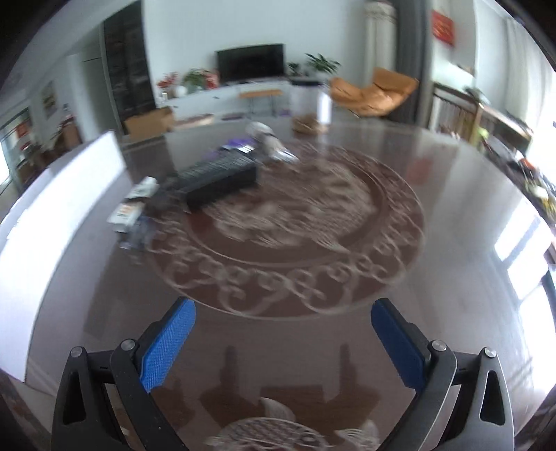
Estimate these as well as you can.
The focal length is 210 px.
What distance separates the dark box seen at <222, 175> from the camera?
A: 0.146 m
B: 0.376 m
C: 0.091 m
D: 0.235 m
D
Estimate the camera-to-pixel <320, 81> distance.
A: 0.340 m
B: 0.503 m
A
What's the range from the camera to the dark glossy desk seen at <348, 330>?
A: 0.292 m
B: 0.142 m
B
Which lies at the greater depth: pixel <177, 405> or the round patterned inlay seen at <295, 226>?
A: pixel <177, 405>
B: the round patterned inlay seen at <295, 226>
B
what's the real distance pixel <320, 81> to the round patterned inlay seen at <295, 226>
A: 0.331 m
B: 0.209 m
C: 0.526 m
A
